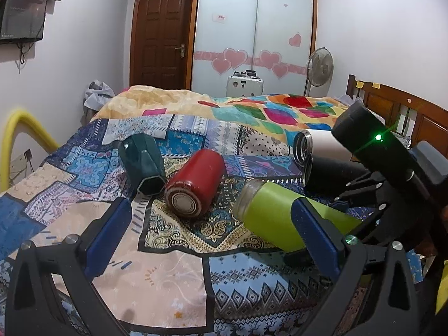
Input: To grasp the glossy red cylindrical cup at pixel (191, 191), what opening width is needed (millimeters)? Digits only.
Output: 56
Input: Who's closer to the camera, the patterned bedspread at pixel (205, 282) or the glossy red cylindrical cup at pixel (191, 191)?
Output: patterned bedspread
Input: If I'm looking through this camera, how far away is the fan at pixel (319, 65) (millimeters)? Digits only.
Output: 1600
